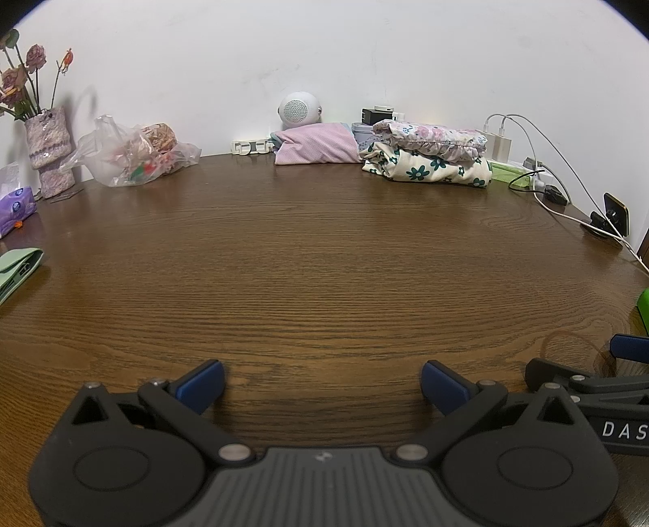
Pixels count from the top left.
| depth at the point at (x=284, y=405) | 14.4 centimeters. |
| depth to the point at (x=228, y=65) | 48.0 centimeters. |
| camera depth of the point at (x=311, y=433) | 13.2 centimeters. |
